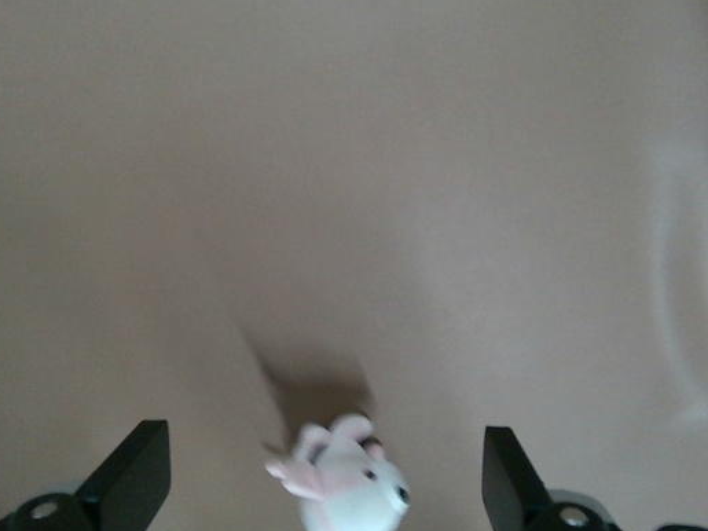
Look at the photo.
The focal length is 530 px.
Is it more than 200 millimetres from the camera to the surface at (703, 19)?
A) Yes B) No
A
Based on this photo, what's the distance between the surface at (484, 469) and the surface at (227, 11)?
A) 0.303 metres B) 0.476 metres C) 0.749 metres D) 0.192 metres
B
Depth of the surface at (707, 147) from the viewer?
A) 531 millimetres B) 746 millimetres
A
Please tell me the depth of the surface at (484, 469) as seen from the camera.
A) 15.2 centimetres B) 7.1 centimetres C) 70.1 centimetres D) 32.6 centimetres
A
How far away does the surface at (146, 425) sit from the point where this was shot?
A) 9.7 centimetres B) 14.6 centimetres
B
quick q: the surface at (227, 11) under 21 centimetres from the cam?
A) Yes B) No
B
